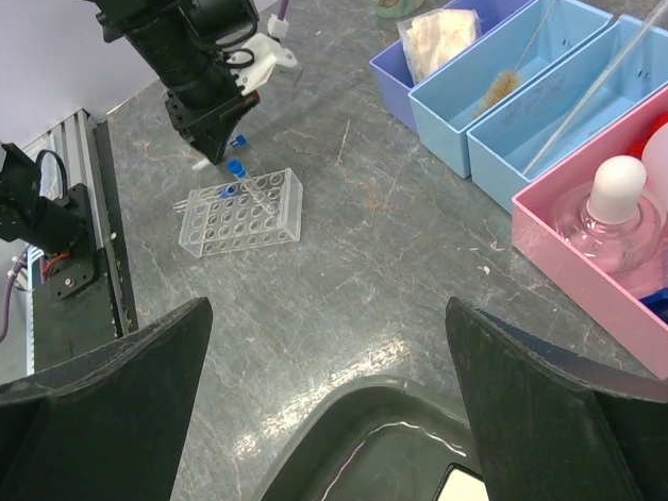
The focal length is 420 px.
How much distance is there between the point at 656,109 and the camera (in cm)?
31.8

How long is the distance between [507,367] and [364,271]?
30.9 centimetres

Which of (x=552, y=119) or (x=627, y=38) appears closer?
(x=627, y=38)

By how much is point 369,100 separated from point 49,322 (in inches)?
19.23

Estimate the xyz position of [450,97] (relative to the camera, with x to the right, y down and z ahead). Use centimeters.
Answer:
(11.9, -15.7, 42.5)

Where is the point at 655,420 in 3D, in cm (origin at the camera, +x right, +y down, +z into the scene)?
(4.2, 2.2, 5.4)

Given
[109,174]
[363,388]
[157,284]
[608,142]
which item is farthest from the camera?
[109,174]

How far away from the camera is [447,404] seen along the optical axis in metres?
0.27

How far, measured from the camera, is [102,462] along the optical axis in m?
0.08

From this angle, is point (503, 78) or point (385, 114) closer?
point (503, 78)

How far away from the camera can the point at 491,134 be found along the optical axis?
0.37m

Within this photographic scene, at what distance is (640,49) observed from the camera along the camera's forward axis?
1.146 ft

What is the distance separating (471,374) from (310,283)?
1.003 ft

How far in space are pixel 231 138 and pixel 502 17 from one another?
36.4 centimetres

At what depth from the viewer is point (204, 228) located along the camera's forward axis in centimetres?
50.7

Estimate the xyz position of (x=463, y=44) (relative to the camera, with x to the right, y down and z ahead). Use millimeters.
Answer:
(134, -215, 431)

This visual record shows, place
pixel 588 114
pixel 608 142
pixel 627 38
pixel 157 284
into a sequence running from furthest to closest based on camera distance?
pixel 157 284
pixel 588 114
pixel 627 38
pixel 608 142

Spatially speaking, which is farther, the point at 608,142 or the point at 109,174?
the point at 109,174

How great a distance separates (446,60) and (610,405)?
448 mm

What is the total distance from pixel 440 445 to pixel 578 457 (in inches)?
10.61

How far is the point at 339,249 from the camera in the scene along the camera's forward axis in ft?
1.41

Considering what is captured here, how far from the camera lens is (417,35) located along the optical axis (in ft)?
1.41

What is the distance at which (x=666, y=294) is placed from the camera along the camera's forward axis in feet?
0.86
